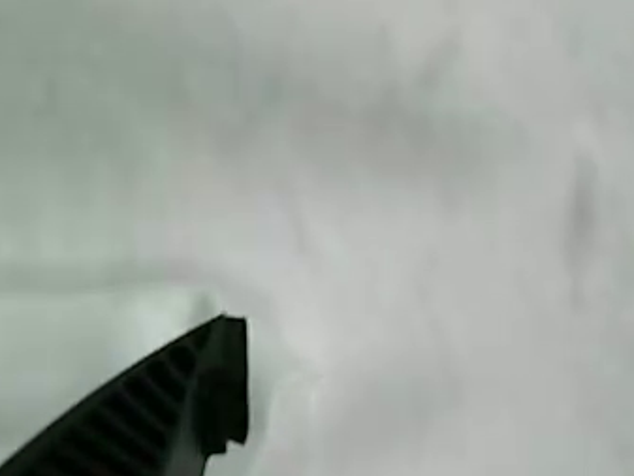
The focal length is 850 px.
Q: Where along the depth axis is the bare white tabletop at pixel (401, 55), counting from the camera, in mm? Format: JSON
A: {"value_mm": 152}
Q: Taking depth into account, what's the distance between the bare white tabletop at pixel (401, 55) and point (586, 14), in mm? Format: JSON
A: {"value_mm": 33}
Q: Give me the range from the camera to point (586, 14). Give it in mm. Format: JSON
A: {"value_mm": 151}
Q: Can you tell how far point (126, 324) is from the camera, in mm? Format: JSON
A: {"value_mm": 159}
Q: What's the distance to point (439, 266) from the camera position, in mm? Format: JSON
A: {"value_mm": 163}
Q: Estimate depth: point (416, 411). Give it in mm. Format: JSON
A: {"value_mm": 171}
